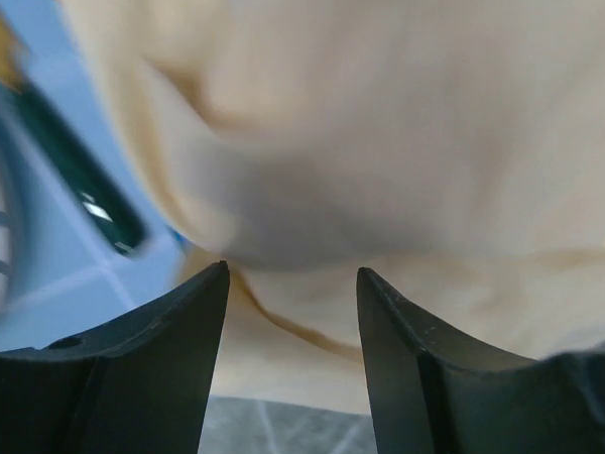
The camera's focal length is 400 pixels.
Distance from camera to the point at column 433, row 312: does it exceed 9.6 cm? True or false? true
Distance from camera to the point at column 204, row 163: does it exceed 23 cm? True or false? false
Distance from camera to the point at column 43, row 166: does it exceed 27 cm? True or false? false
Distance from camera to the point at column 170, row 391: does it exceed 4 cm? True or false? true
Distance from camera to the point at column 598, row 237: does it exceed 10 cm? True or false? true
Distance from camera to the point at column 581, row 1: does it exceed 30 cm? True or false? false
